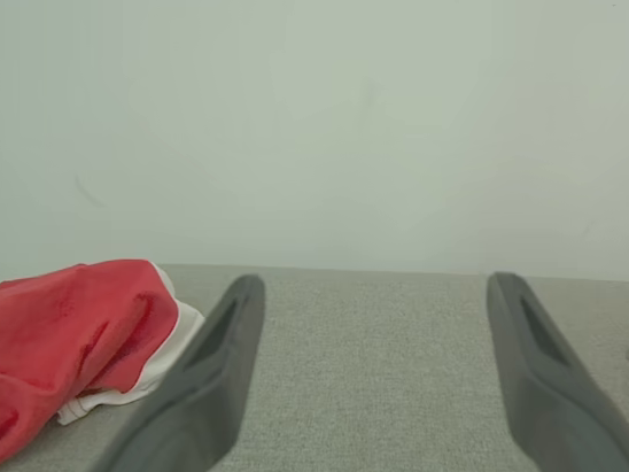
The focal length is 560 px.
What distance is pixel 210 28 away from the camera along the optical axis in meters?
0.600

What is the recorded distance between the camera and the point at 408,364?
1.128ft

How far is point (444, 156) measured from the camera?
619mm

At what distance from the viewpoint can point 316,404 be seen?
0.311 m

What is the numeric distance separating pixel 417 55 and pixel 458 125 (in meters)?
0.087

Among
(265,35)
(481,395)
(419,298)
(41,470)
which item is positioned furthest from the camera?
(265,35)

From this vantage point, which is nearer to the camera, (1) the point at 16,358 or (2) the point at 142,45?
(1) the point at 16,358

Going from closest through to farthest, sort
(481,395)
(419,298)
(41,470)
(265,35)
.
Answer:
(41,470)
(481,395)
(419,298)
(265,35)

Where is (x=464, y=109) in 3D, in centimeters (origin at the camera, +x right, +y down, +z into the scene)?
(16.4, -13.7, 60.1)

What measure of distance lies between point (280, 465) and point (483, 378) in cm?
13.6

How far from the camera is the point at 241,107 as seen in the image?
2.040 ft

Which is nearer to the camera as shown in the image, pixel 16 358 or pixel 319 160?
pixel 16 358

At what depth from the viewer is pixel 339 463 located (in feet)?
0.887

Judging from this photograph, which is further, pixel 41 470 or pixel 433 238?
pixel 433 238

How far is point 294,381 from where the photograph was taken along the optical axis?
0.332 m

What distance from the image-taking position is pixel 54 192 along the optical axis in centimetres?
66.8

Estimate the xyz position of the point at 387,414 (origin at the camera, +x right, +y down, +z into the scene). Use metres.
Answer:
(0.041, 0.100, 0.301)

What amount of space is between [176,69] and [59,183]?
19.2 cm

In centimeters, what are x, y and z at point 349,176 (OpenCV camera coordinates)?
(4.1, -6.7, 63.5)

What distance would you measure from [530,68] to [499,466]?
457 millimetres

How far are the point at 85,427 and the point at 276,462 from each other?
11.0cm

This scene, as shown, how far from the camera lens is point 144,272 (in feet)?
1.065

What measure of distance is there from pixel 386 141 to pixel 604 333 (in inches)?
12.81
